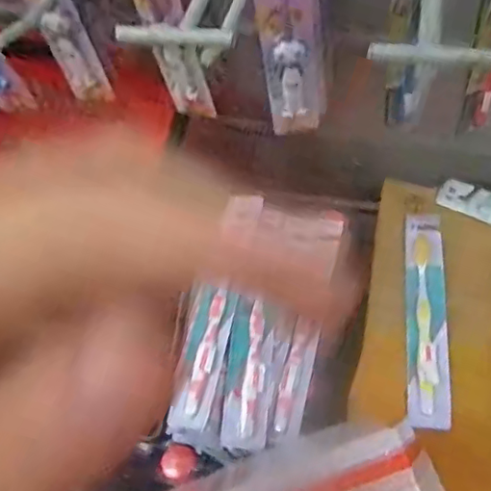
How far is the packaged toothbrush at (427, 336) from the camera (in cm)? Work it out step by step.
Edge pixels: (425, 213), (430, 430)
True size parallel to the image plane ~ 20.9 cm
Apparent size = sqrt((430 - 425)**2 + (430 - 213)**2) = 217 px
Focal length ~ 580 px
Depth = focal length * true size / apparent size = 580 * 20.9 / 217 = 55.9 cm
